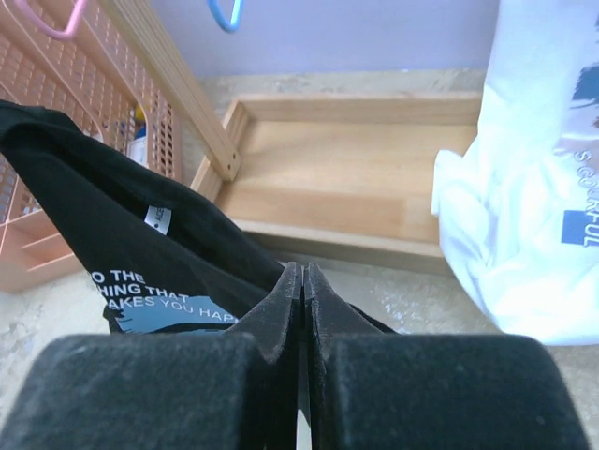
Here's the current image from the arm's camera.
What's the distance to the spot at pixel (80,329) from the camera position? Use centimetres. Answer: 52.9 cm or so.
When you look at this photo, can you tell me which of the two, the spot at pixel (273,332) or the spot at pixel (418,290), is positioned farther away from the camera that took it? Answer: Farther: the spot at pixel (418,290)
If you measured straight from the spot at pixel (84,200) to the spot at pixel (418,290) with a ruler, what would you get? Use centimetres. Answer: I get 34.4 cm.
